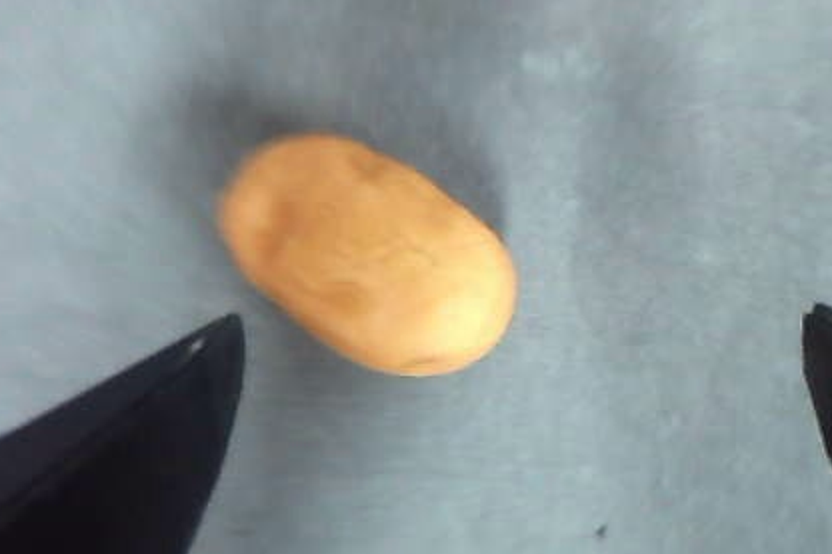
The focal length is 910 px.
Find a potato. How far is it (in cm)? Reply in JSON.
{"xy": [375, 255], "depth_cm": 26.4}
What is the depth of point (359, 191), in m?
0.27
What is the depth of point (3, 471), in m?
0.09
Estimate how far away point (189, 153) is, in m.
0.31
